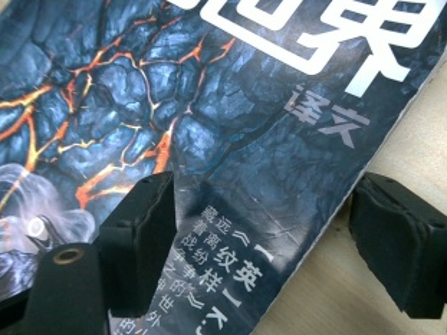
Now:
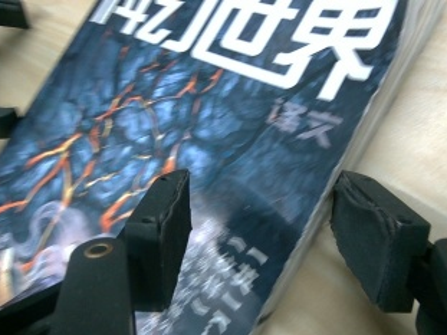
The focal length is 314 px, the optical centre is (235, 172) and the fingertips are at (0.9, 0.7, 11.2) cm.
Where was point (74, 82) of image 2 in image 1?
[43, 21]
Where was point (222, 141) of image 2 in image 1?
[230, 122]
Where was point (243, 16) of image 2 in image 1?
out of view
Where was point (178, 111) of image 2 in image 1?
[179, 79]
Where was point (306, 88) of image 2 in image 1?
[332, 78]
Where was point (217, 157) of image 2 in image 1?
[223, 140]
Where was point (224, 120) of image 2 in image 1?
[234, 98]
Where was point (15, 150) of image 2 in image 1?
out of view
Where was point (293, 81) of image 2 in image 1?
[318, 67]
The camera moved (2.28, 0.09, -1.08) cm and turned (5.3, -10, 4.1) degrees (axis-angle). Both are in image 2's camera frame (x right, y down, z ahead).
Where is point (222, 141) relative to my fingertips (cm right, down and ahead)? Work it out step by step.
Match in image 1: (230, 122)
Lens distortion: small
Without the rotation = (230, 122) rotated by (-5.3, 10, -4.1) degrees = (282, 150)
Parallax in x = 282 − 222 = 60 px
Pixels from centre = 282 − 235 = 47 px
Depth = (focal length × move right − pixels from centre × move ahead) / parallax = (314 × 2.28 − 47 × (-1.08)) / 60 = (715.92 − (-50.76)) / 60 = 766.68 / 60 = 12.8 cm
Right of the camera = (x − centre x) × depth / focal length = (222 − 235) × 12.8 / 314 = -0.5 cm
Down from the camera = (y − centre y) × depth / focal length = (141 − 172) × 12.8 / 314 = -1.3 cm
From the fingertips = (right, down, depth) − fingertips = (-0.5, -1.3, 12.8) − (0.9, 0.7, 11.2) = (-1.4, -2.0, 1.6) cm
If I closed now, would that point be between the fingertips? no
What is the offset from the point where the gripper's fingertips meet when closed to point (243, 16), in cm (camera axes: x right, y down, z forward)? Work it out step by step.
Match in image 1: out of view, so can't triangulate
Depth by eye ≈ 14.2 cm
Right of the camera = (x − centre x) × depth / focal length = (243 − 235) × 14.2 / 314 = 0.4 cm
Down from the camera = (y − centre y) × depth / focal length = (16 − 172) × 14.2 / 314 = -7.1 cm
From the fingertips = (right, down, depth) − fingertips = (0.4, -7.1, 14.2) − (0.9, 0.7, 11.2) = (-0.5, -7.8, 3.0) cm
If I closed now, would that point be between the fingertips? no
